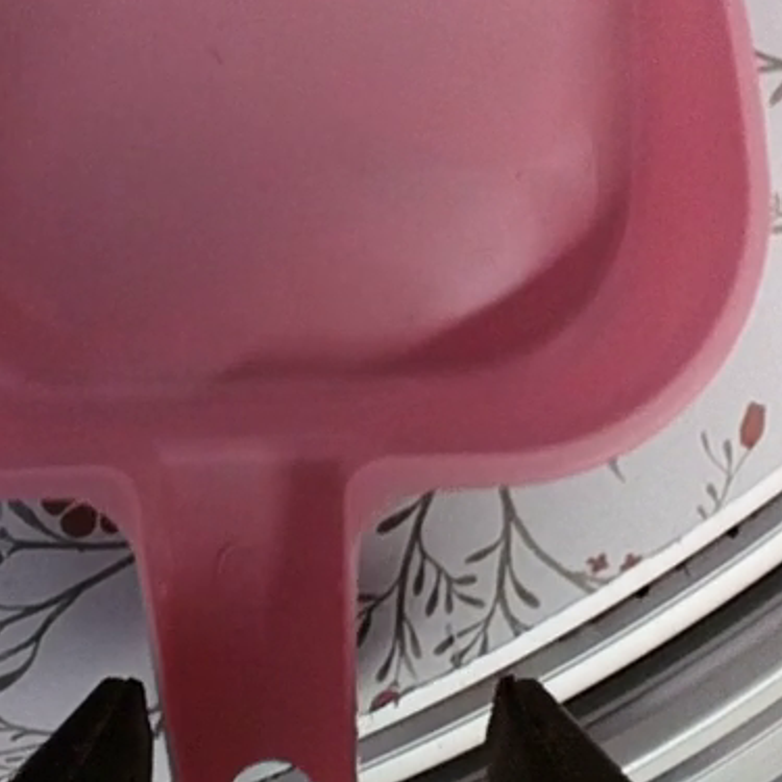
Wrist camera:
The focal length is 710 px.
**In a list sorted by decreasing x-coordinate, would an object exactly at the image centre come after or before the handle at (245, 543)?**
before

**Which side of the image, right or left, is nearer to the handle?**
left

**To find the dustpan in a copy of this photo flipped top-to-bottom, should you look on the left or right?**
left

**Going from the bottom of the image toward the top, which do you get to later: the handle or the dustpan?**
the dustpan

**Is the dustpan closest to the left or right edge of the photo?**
left

